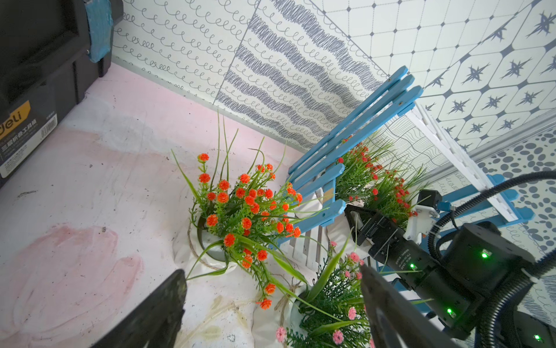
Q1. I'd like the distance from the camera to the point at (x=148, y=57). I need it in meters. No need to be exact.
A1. ~0.39 meters.

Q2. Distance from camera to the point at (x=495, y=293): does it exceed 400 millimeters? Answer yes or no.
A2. No.

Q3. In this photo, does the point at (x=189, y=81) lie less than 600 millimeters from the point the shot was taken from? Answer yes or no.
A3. Yes.

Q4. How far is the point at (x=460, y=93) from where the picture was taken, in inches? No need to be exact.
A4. ~19 inches.

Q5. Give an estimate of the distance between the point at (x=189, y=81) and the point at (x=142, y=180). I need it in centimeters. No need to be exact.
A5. ~25 centimeters.

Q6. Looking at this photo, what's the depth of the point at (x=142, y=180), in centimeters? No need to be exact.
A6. ~29 centimeters.

